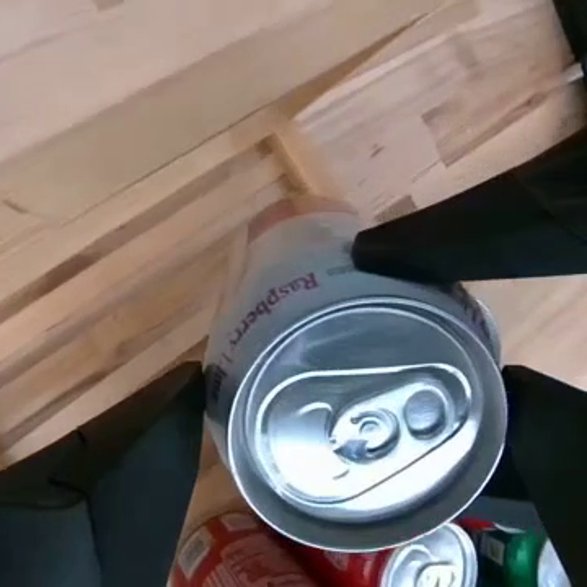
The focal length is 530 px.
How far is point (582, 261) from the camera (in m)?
0.09
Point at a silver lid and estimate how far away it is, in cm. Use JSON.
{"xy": [434, 561], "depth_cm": 22.7}
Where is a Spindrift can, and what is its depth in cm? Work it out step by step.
Position in the image: (359, 393)
Endpoints: (256, 510), (417, 285)
Size in pixels = √((417 − 256)² + (510 − 285)²) = 277 px
Actual size ≈ 5.3 cm
Depth = focal length × actual size / size in pixels = 530 × 5.3 / 277 = 10.1 cm
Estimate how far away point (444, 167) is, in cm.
39.3
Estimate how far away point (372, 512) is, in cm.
10.6
